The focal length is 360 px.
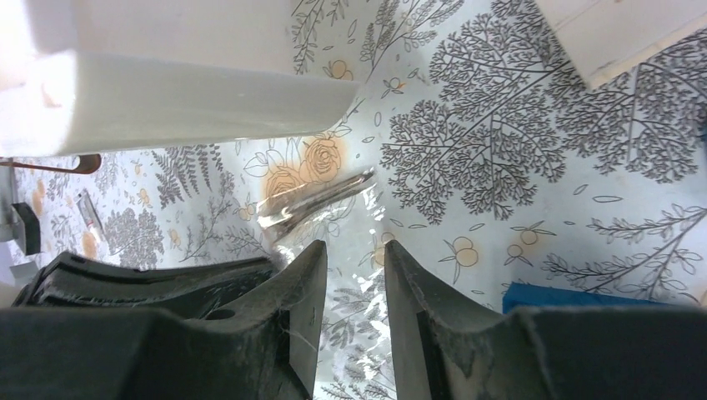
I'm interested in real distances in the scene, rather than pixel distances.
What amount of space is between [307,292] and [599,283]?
123mm

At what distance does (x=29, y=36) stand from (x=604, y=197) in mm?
177

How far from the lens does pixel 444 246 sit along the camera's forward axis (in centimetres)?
18.1

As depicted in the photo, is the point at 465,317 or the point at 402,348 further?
the point at 402,348

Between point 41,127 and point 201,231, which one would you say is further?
point 201,231

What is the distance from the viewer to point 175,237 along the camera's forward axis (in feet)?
1.07

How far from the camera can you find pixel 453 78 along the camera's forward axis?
6.53 inches

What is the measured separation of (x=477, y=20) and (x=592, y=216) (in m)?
0.10

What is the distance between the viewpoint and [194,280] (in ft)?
0.71

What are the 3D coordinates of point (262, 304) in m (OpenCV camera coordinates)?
(-0.021, 0.023, 0.081)

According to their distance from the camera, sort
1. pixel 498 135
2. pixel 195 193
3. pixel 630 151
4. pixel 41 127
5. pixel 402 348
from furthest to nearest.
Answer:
pixel 195 193
pixel 498 135
pixel 630 151
pixel 402 348
pixel 41 127

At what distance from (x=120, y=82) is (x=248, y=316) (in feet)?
0.16

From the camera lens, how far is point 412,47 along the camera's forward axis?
0.571 ft

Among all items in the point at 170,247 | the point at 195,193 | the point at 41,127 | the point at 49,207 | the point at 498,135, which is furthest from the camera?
the point at 49,207

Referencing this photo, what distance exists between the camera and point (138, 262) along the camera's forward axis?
1.244 ft

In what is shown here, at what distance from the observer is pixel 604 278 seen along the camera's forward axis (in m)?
0.14

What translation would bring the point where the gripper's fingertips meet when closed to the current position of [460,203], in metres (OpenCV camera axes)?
(0.050, -0.018, 0.023)

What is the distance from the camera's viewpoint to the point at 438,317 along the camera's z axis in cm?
7.1

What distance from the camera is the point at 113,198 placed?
0.39 metres

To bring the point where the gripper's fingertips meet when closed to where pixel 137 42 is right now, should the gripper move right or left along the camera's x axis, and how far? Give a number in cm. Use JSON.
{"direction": "left", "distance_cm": 5.0}

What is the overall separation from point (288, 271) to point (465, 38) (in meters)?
0.13

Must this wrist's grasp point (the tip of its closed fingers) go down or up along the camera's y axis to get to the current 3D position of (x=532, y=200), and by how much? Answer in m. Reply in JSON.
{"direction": "up", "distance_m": 0.020}

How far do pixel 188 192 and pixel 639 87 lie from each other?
303 millimetres

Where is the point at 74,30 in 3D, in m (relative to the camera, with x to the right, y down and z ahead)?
(-0.057, -0.035, 0.072)

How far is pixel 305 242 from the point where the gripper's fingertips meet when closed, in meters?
0.09

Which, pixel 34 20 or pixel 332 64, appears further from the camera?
pixel 332 64

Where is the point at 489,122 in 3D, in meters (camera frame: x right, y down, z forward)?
(0.059, -0.036, 0.159)
